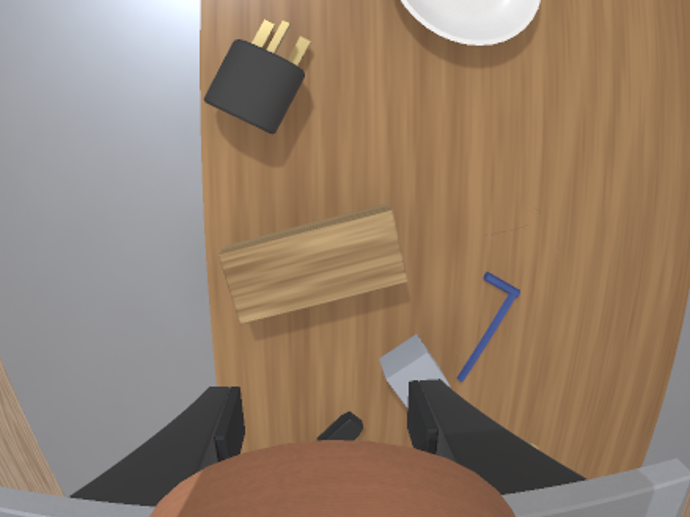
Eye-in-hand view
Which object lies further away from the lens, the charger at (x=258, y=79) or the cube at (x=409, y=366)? cube
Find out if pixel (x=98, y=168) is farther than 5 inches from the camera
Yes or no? Yes.
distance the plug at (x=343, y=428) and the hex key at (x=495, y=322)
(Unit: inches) 4.7
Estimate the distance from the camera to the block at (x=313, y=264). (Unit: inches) 10.2
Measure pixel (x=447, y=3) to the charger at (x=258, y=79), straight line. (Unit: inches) 4.8
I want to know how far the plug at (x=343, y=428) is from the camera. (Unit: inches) 11.8
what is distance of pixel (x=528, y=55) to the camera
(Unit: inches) 10.5
